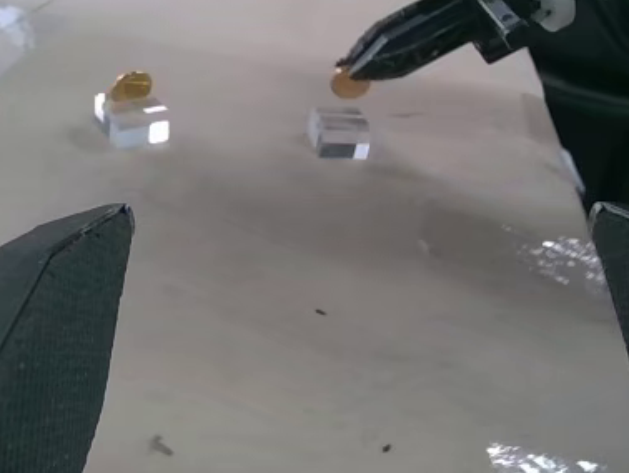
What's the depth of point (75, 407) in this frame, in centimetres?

Roughly 7.9 cm from the viewpoint.

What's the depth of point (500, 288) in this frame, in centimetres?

Roughly 30.0 cm from the viewpoint.

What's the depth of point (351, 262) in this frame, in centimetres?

Roughly 29.6 cm from the viewpoint.

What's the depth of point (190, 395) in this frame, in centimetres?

Roughly 22.2 cm from the viewpoint.

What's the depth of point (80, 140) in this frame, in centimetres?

Roughly 33.6 cm from the viewpoint.

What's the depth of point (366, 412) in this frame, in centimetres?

Roughly 23.2 cm from the viewpoint.

